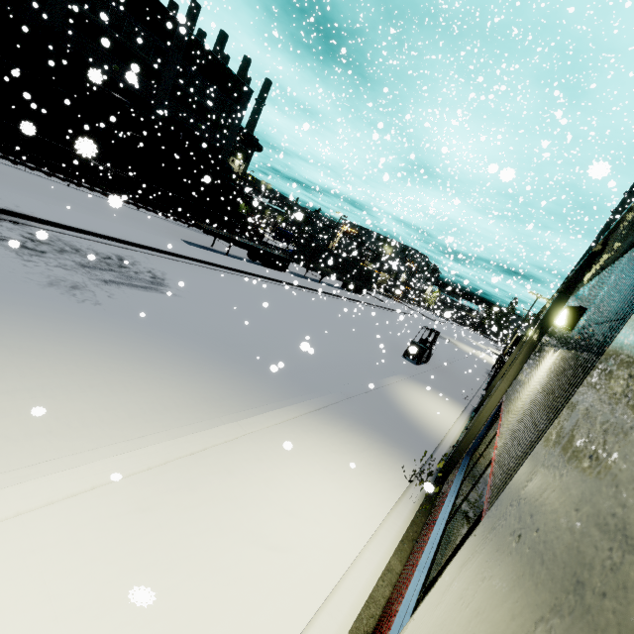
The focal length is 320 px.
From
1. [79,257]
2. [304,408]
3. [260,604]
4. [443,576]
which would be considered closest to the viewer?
[443,576]

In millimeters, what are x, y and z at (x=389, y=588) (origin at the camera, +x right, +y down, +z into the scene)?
(982, 3666, 4273)

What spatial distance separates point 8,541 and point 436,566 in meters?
4.10

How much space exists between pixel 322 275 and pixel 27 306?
2915cm

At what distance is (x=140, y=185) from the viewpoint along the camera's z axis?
86.8 feet

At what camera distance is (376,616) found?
3.85 m

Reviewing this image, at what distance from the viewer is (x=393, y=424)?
29.2 ft

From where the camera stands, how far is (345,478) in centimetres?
574

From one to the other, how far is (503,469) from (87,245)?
14.1 meters

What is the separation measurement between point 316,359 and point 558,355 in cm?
884

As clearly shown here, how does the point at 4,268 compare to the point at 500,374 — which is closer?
the point at 4,268

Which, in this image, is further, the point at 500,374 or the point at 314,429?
the point at 500,374

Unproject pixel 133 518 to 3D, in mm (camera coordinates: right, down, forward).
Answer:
(-2005, 2200, 3459)

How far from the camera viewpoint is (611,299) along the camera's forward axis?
2.58 meters

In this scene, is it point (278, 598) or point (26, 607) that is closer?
point (26, 607)

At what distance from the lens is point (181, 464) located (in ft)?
14.4

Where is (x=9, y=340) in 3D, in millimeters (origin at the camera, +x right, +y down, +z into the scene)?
(-5299, 401, 5461)

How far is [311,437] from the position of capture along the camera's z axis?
21.2 ft

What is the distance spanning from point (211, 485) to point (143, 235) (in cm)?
1534

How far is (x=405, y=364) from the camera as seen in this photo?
58.4 ft

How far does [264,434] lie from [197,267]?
12.4m

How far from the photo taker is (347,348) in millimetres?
15180

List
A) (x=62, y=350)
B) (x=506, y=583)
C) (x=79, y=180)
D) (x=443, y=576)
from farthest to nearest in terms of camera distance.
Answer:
1. (x=79, y=180)
2. (x=62, y=350)
3. (x=443, y=576)
4. (x=506, y=583)
